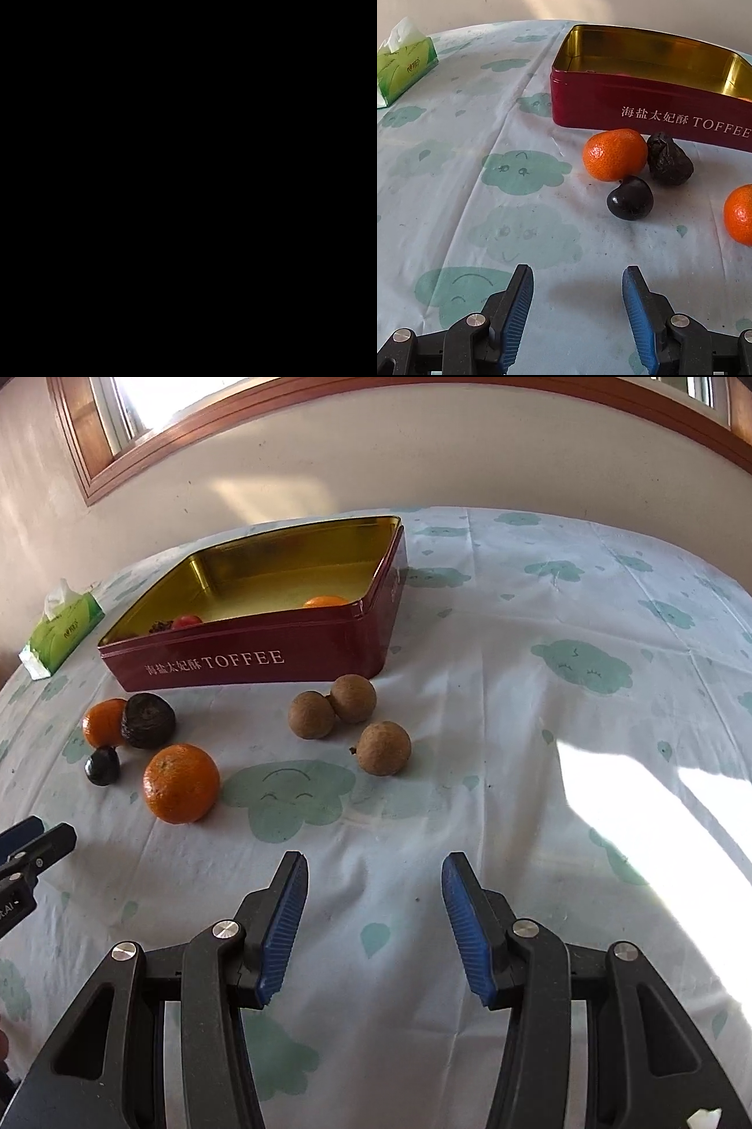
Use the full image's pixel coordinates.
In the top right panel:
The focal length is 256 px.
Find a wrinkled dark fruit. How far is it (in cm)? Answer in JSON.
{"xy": [669, 165], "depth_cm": 15.3}
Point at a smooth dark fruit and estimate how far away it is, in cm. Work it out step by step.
Pixel: (630, 198)
Opposite edges: (617, 217), (647, 183)
Size in the image = sqrt((647 - 617)**2 + (217 - 183)**2) = 45 px
True size ~ 2.7 cm
Distance = focal length * true size / size in the image = 256 * 2.7 / 45 = 15.4 cm
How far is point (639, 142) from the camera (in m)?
0.149
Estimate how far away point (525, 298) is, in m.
0.102
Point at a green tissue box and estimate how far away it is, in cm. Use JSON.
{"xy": [393, 67], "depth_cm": 24.2}
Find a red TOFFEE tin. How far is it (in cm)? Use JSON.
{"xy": [667, 119], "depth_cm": 19.3}
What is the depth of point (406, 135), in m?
0.214
